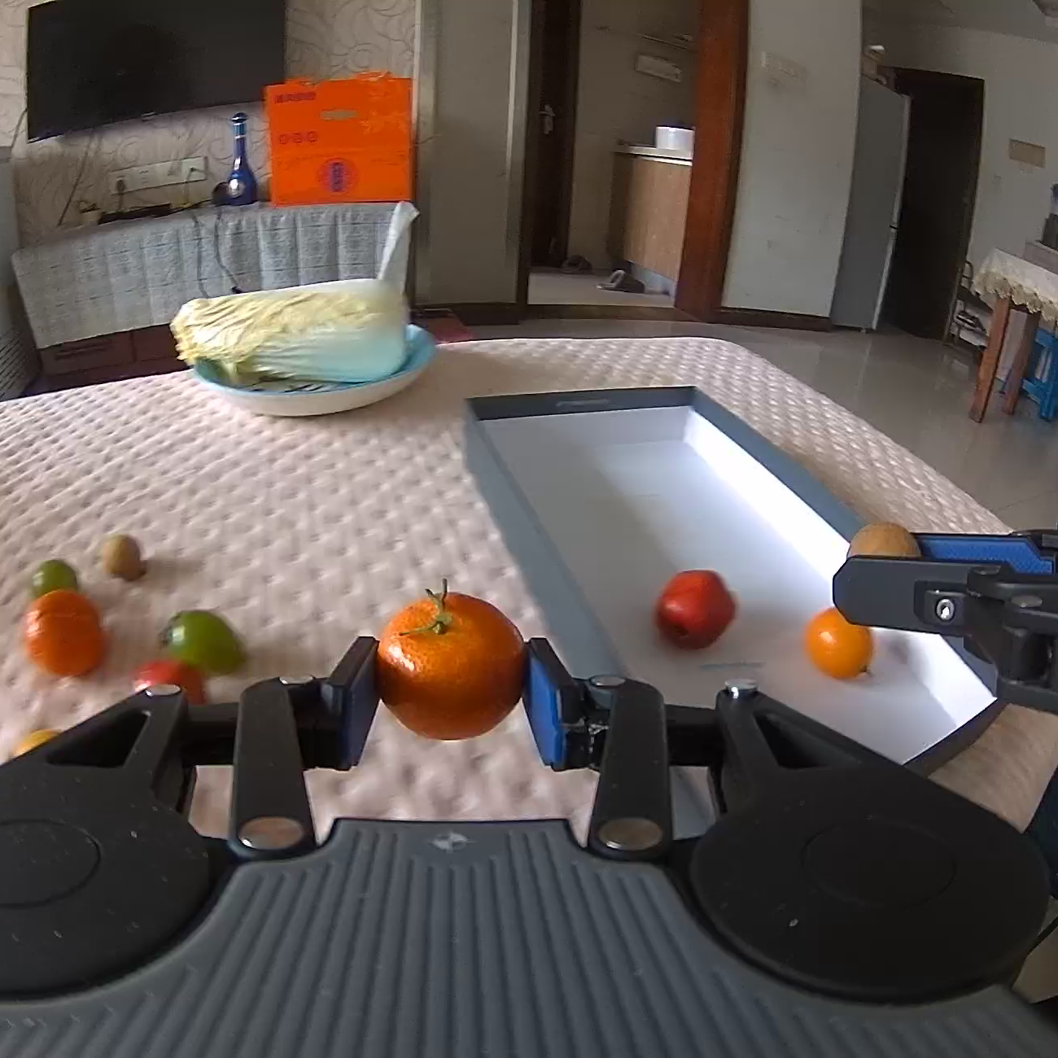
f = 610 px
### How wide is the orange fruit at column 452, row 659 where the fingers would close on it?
3.6 cm.

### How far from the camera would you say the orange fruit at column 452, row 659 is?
13.4 cm.

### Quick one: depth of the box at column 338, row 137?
143.7 cm.

